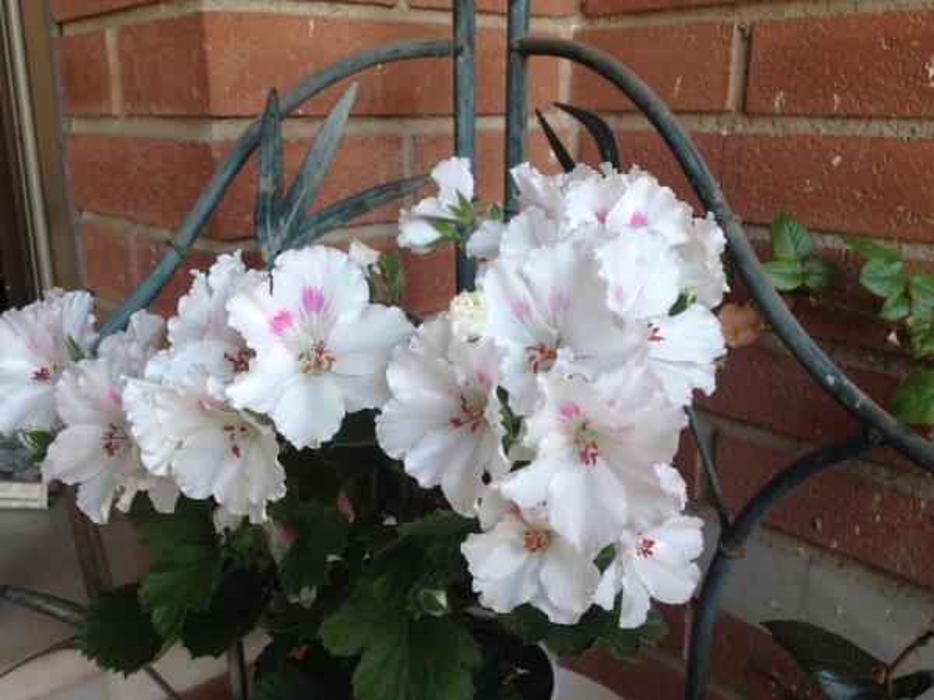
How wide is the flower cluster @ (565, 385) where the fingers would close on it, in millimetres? 101 millimetres.
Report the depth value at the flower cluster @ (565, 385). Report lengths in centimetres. 39.9 centimetres.
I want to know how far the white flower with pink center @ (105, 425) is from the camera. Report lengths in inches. 18.2 inches.
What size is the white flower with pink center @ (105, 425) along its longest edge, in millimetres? 73 millimetres.
